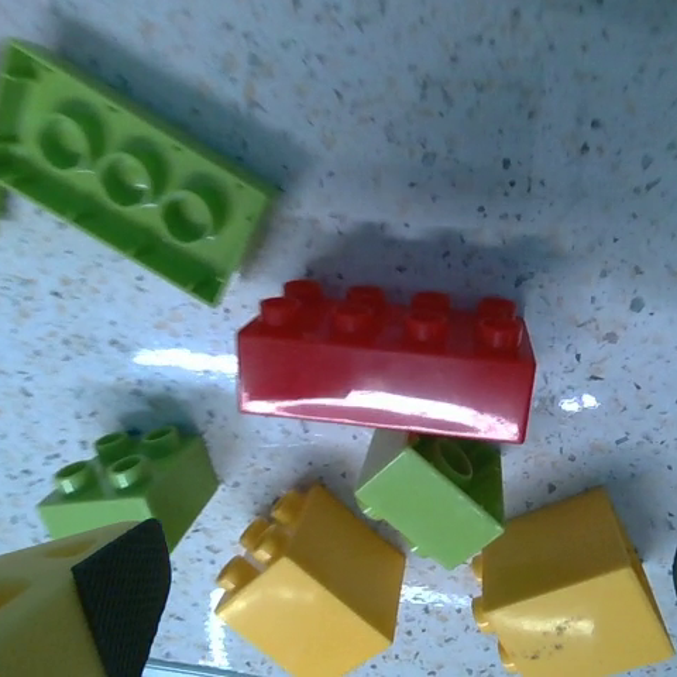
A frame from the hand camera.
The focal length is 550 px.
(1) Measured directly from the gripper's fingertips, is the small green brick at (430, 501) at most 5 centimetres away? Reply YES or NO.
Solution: YES
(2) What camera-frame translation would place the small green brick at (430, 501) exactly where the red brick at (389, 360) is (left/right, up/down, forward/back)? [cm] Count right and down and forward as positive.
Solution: (-0.9, -3.3, -1.3)
